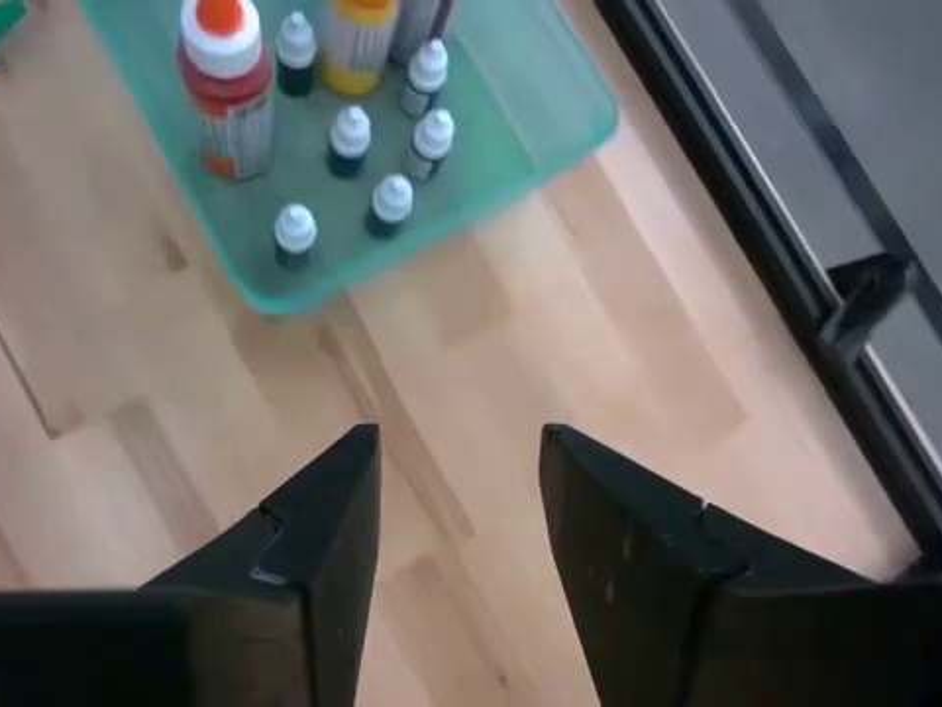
Work out how much the end effector should move sideways and vertically to point at the orange-yellow bottle seen at (364, 30). (Unit: cm) Round it. Answer in JSON. Positive means right and down.
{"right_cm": -3, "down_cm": -9}

Looking at the wrist feed, should the fingers be moved up or down to point at the red bottle seen at (224, 79)? Answer in JSON.
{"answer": "up"}

Determine the left-right offset of the red bottle seen at (224, 79) from the fingertips. (Unit: cm) Round it. Answer in JSON. Count right as positive.
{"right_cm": -8}

The red bottle seen at (224, 79): still ahead of the fingertips after they advance 21 cm in the direction they face? Answer in JSON.
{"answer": false}

